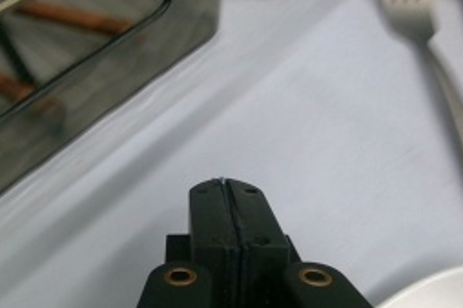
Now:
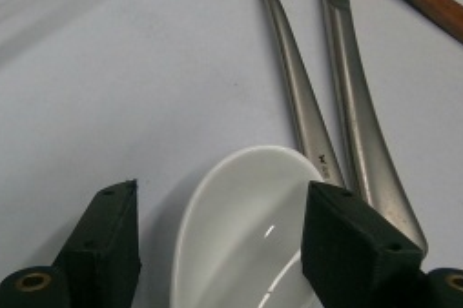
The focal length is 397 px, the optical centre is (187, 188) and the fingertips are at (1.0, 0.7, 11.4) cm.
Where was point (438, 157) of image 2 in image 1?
out of view
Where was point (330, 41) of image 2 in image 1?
out of view
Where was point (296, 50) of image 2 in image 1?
out of view
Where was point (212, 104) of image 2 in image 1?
[387, 171]
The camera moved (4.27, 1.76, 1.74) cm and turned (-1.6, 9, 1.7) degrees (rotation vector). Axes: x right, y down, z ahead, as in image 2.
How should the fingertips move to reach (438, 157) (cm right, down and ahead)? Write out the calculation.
Match in image 1: out of view, so can't triangulate
Depth by eye ≈ 14.5 cm
Right of the camera = (x - centre x) · depth / focal length = (438 - 187) · 14.5 / 397 = 9.2 cm
Down from the camera = (y - centre y) · depth / focal length = (157 - 188) · 14.5 / 397 = -1.1 cm
From the fingertips = (right, down, depth) - fingertips = (9.2, -1.1, 14.5) - (1.0, 0.7, 11.4) = (8.2, -1.8, 3.1) cm
Between the fingers? no
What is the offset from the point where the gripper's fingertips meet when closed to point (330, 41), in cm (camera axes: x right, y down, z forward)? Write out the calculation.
Match in image 1: out of view, so can't triangulate
Depth by eye ≈ 16.1 cm
Right of the camera = (x - centre x) · depth / focal length = (330 - 187) · 16.1 / 397 = 5.8 cm
Down from the camera = (y - centre y) · depth / focal length = (41 - 188) · 16.1 / 397 = -6.0 cm
From the fingertips = (right, down, depth) - fingertips = (5.8, -6.0, 16.1) - (1.0, 0.7, 11.4) = (4.8, -6.7, 4.7) cm
Between the fingers? no
